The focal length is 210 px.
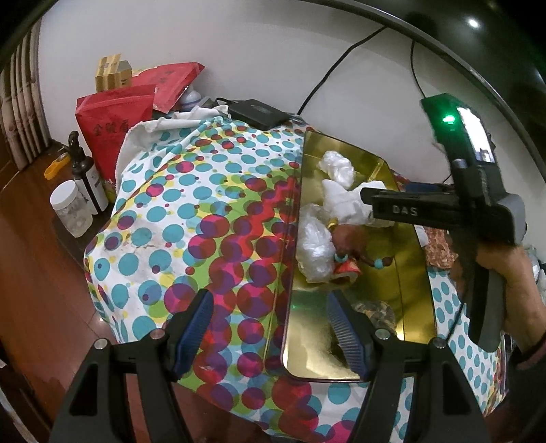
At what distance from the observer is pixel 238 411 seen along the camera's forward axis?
122 millimetres

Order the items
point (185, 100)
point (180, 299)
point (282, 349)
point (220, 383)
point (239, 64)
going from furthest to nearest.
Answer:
1. point (185, 100)
2. point (239, 64)
3. point (180, 299)
4. point (220, 383)
5. point (282, 349)

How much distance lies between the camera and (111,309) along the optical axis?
16.0 centimetres

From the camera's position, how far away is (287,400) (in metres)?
0.134

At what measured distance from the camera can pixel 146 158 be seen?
0.940ft

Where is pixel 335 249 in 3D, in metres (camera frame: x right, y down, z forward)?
(0.065, 0.014, 0.198)

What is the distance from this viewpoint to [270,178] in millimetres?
294

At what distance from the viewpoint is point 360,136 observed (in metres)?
0.411

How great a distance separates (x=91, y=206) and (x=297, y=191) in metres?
0.426

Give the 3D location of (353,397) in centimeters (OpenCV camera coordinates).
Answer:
(7.8, 15.2, 14.0)

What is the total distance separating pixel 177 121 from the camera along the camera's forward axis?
315 millimetres

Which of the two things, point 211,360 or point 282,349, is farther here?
point 211,360

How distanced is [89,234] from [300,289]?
0.438 m

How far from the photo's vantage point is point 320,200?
0.926 ft

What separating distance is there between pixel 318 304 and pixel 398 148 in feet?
1.362

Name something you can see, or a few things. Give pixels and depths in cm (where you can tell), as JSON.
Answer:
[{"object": "bottle", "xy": [87, 177]}, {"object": "brown beaded trinket", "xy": [348, 252], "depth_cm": 19.6}, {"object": "jar", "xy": [71, 213]}, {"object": "gold tin tray", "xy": [414, 299], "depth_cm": 18.3}]

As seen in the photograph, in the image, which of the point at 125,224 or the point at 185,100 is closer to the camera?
the point at 125,224

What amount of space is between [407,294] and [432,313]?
52 mm
